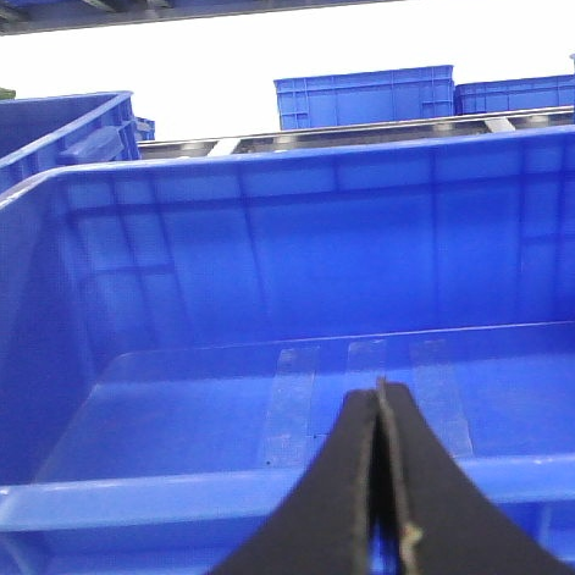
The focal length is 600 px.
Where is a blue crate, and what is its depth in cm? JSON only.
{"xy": [407, 93], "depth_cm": 148.1}
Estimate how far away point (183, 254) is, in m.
0.463
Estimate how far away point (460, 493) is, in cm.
7.7
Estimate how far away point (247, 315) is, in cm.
48.8
